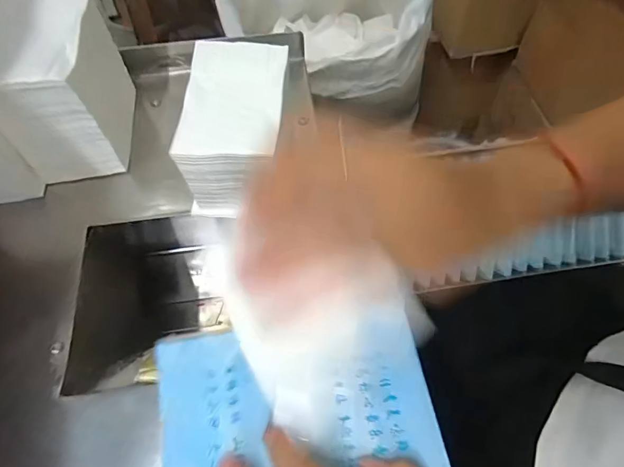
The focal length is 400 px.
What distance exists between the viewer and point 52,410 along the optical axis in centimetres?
24.9

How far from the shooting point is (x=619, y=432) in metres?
0.269

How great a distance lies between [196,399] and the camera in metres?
0.249

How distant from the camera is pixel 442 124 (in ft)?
3.966

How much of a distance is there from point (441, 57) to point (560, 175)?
2.924ft

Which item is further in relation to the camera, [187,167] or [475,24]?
[475,24]

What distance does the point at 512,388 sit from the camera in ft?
1.234

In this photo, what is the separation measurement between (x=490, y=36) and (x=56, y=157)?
0.940 meters

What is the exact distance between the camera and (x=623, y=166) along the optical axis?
0.893ft

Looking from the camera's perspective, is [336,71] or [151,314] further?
[336,71]

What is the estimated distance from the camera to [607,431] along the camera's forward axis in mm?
273

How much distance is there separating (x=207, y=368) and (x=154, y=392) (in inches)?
1.47

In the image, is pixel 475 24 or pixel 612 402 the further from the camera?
pixel 475 24

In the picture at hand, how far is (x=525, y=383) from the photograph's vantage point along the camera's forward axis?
374 millimetres

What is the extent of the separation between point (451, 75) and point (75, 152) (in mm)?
972

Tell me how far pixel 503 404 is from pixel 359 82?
1.652 feet

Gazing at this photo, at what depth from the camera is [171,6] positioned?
4.267 ft

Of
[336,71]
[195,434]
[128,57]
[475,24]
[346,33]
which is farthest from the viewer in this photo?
[475,24]

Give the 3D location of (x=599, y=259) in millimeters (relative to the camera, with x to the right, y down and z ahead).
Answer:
(286, 26, 400)

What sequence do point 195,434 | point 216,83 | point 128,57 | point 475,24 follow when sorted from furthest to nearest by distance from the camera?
point 475,24 → point 128,57 → point 216,83 → point 195,434

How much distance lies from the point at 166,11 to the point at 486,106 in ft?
3.447

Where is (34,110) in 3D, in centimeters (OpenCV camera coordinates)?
(-18.8, -8.4, 27.2)

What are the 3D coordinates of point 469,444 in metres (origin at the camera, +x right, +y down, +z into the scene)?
(0.140, 0.188, 0.357)
